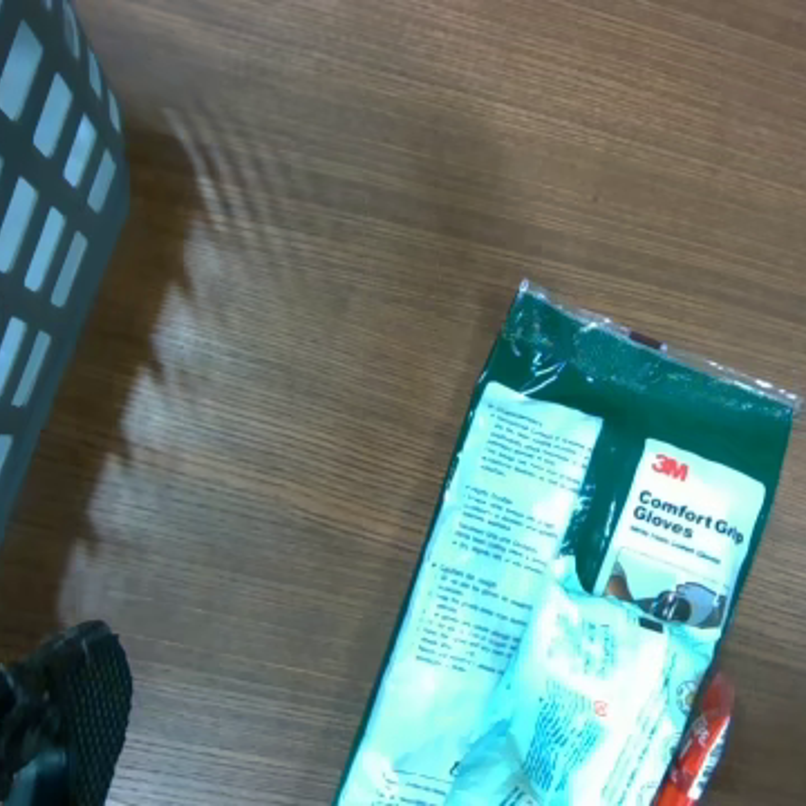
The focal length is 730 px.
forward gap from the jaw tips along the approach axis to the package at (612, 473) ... 18.6 cm
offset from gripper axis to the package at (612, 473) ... 4.3 cm right / 8.5 cm down
